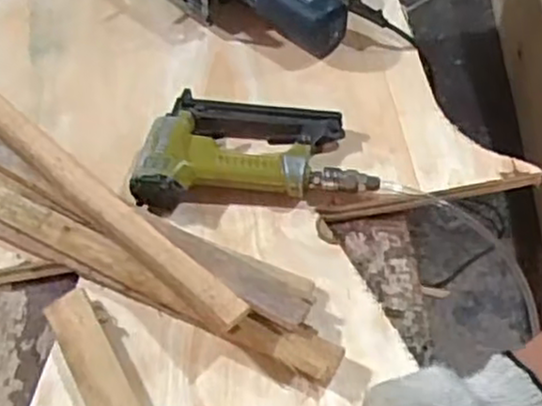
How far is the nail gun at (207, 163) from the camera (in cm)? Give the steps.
Opposite edges: (136, 204), (377, 177)
Real size ≈ 25.5 cm
Size in pixels = √((377 − 136)² + (204 − 177)²) = 243 px
Focal length ≈ 720 px
Depth = focal length × real size ÷ size in pixels = 720 × 25.5 ÷ 243 = 75.6 cm
